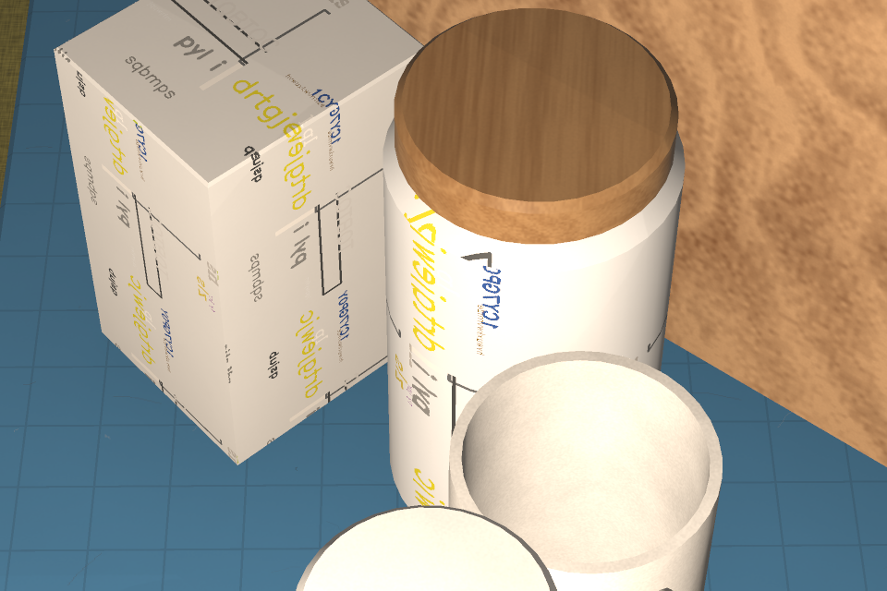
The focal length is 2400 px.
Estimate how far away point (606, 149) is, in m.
0.57
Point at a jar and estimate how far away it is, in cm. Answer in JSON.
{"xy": [521, 215], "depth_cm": 56.5}
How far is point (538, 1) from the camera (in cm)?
66.7
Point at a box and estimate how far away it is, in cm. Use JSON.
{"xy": [237, 199], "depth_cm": 61.8}
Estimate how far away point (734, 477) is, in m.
0.70
